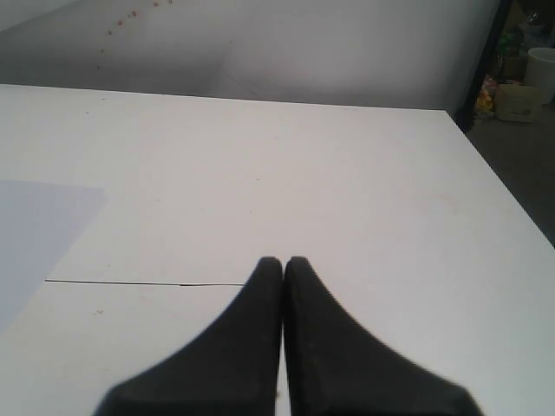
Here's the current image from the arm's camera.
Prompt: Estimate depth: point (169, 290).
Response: About 341mm.

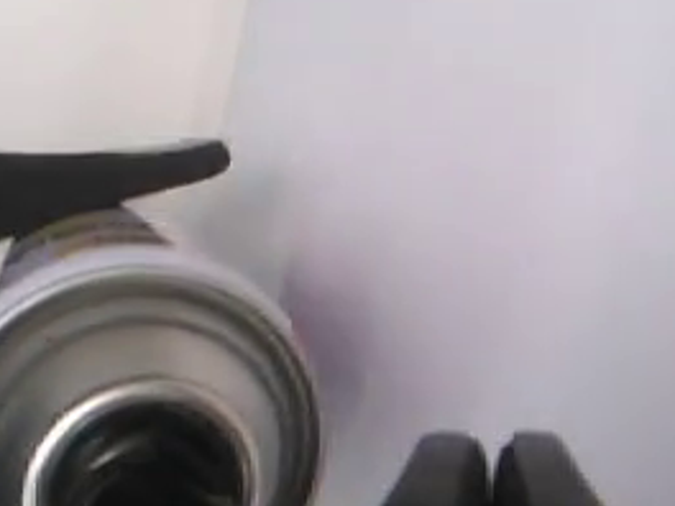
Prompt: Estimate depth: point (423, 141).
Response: About 270mm.

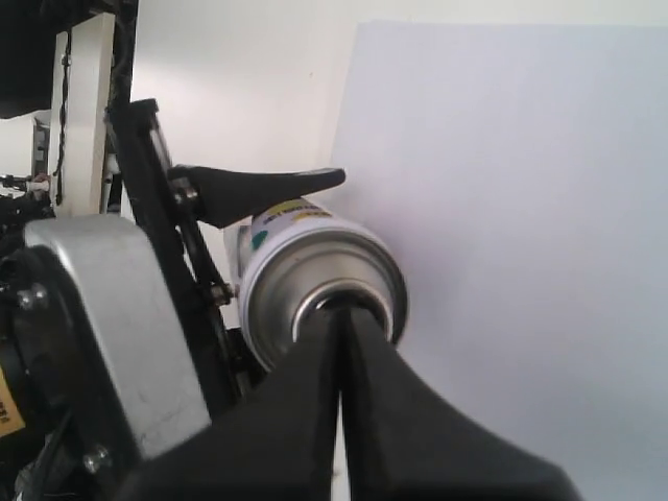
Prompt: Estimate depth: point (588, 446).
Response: About 183mm.

